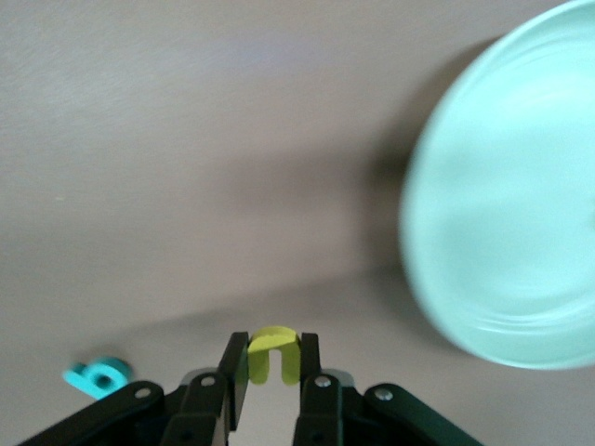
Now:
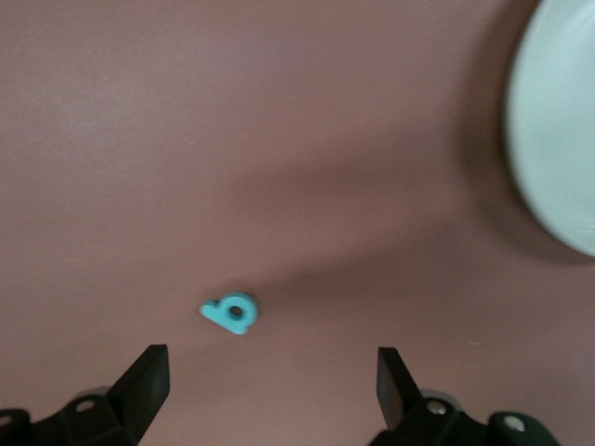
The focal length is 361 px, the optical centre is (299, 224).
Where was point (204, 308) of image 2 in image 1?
[67, 373]
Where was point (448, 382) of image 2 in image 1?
out of view
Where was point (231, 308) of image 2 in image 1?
[97, 376]
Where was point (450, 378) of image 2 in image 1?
out of view
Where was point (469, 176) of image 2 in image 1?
[369, 259]
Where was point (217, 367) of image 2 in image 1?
hidden
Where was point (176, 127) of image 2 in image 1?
[41, 179]
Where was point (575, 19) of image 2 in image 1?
[490, 112]
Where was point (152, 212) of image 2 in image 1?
[11, 266]
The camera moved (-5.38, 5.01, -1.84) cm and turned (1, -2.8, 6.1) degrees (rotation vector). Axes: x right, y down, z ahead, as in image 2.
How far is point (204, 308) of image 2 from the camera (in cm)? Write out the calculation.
In image 1: (67, 373)
Lens distortion: small
Without the rotation = (67, 373) rotated by (-1, 2.8, -6.1) degrees = (106, 399)
Shift in x = 106 - 204 = -98 px
Pixels from centre = 106 - 299 = -193 px
Depth = (focal length · move right - pixels from centre · move ahead) / shift = (361 · (-5.38) - (-193) · (-1.84)) / (-98) = (-1942.18 - 355.12) / (-98) = -2297.3 / (-98) = 23.4 cm
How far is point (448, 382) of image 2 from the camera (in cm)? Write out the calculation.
In image 1: out of view, so can't triangulate
Estimated depth ≈ 26.5 cm
